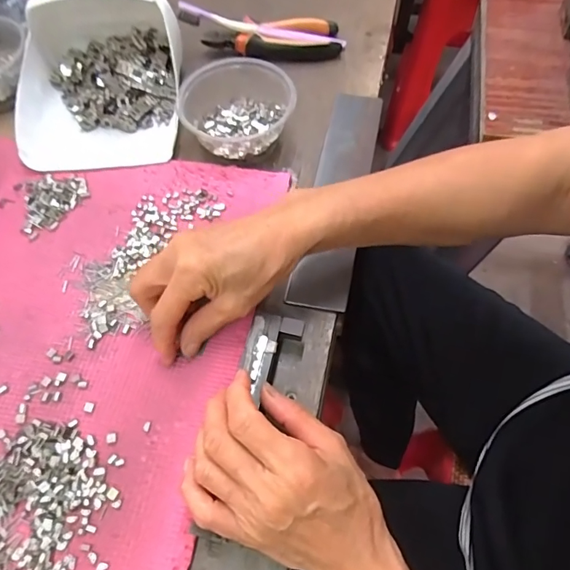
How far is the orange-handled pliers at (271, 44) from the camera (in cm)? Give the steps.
Edge pixels: (202, 43), (337, 43)
Actual span across the line of sight ≈ 15.1 cm
Apparent span = 337 - 202 = 135 px
Focal length ≈ 470 px
Distance = focal length * actual span / apparent span = 470 * 15.1 / 135 = 52.6 cm
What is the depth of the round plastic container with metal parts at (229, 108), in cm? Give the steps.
Edge pixels: (177, 104), (296, 104)
Actual span across the line of sight ≈ 11.3 cm
Apparent span = 296 - 177 = 119 px
Distance = focal length * actual span / apparent span = 470 * 11.3 / 119 = 44.6 cm
